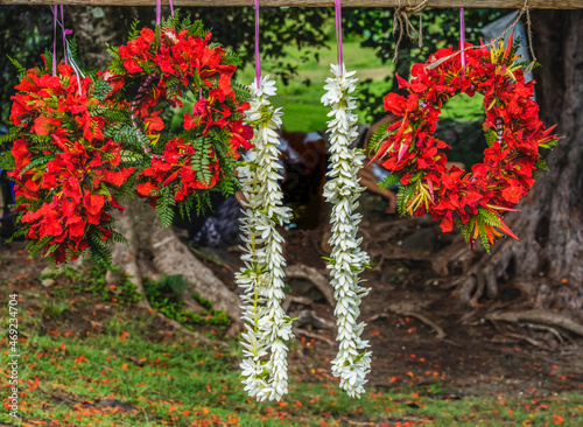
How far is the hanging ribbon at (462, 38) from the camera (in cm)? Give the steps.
Opposite edges: (461, 7), (463, 77)
Physical size ~ 35.0 cm
Size in pixels = sqrt((463 - 461)**2 + (77 - 7)**2) = 70 px
Focal length ~ 1430 px
Distance = focal length * physical size / size in pixels = 1430 * 35.0 / 70 = 715.0 cm
